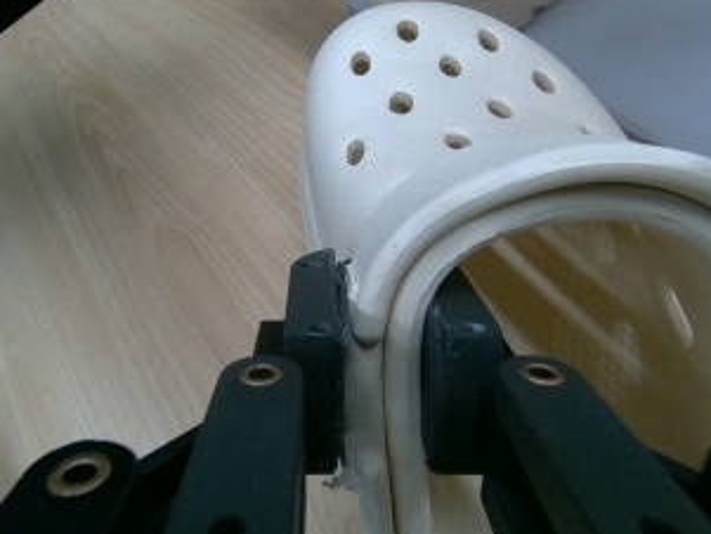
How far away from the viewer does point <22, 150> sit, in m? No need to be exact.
About 0.34 m.
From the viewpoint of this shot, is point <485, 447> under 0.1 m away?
Yes.
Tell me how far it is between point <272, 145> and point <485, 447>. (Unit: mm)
Close to 224 mm.
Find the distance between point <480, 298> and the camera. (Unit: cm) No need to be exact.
Roughly 8 cm from the viewpoint.
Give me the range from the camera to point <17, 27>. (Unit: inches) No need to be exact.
Its depth is about 17 in.
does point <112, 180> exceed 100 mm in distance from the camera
Yes.
